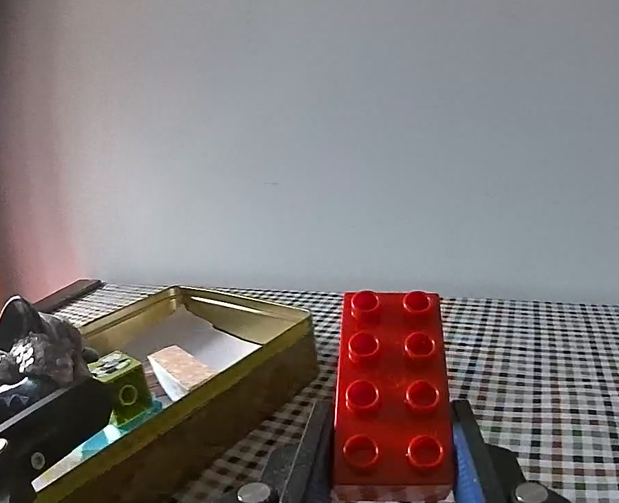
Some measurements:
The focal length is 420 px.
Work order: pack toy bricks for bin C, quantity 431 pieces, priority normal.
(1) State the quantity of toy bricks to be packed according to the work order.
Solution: 431 pieces
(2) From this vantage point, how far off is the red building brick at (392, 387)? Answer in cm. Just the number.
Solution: 10.8
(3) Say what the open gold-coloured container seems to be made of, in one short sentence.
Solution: It seems to be made of metal.
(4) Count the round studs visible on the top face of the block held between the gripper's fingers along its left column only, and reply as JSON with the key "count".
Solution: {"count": 4}
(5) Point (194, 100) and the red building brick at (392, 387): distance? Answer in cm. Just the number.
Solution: 50.5
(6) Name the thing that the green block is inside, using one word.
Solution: Tin
